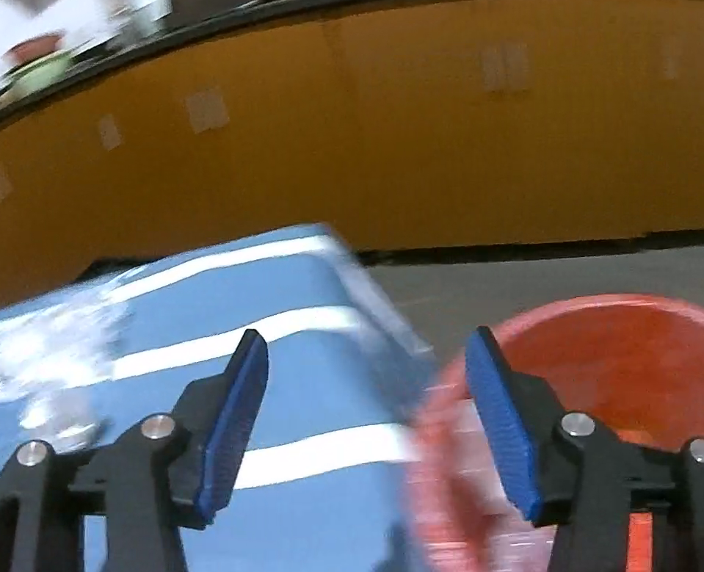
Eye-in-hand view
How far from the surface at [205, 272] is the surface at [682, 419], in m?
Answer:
0.492 m.
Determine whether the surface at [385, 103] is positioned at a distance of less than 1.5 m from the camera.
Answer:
Yes.
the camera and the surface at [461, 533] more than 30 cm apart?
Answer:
No.
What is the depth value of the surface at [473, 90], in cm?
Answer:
92.0 cm.
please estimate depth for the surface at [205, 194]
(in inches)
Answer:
49.8 in.
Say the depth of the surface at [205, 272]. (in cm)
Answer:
46.7 cm.
